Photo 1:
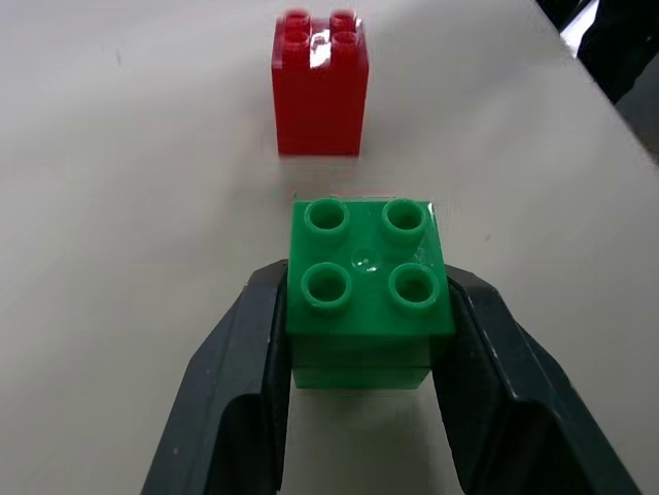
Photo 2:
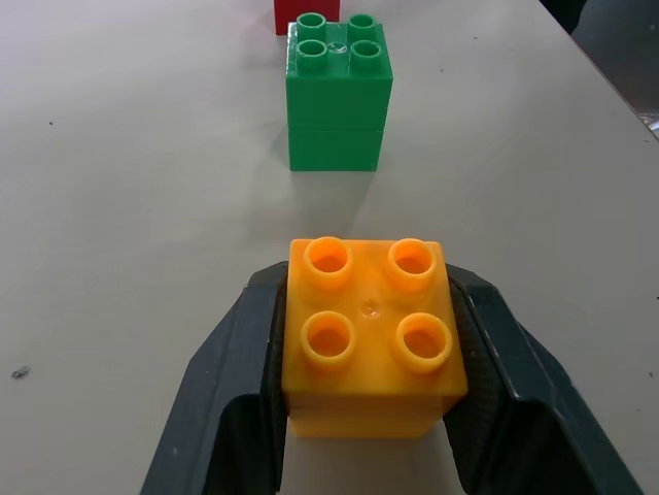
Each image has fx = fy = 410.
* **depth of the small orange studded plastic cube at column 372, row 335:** 8 cm.
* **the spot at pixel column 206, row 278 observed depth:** 12 cm.
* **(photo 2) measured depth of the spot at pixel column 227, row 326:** 7 cm.
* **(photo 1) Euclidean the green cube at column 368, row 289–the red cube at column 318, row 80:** 9 cm.
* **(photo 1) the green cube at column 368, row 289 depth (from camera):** 8 cm.
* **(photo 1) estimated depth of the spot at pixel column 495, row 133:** 17 cm.
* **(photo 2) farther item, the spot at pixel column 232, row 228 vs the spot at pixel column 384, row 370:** The spot at pixel column 232, row 228.
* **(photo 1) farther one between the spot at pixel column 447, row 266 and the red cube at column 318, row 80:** The red cube at column 318, row 80.
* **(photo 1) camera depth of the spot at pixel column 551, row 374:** 6 cm.
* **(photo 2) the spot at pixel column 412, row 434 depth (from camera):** 8 cm.
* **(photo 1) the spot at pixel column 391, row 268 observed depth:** 8 cm.
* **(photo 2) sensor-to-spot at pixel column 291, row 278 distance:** 8 cm.
